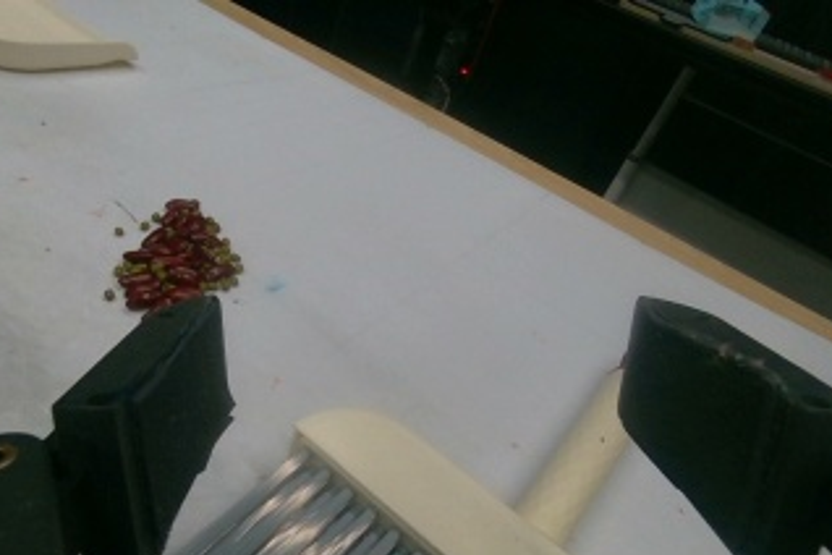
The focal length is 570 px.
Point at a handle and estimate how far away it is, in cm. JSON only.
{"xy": [558, 496], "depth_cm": 22.2}
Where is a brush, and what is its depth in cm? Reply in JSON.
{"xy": [370, 540], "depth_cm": 18.6}
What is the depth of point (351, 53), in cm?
151.6
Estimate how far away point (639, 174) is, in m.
1.576
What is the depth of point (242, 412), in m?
0.211
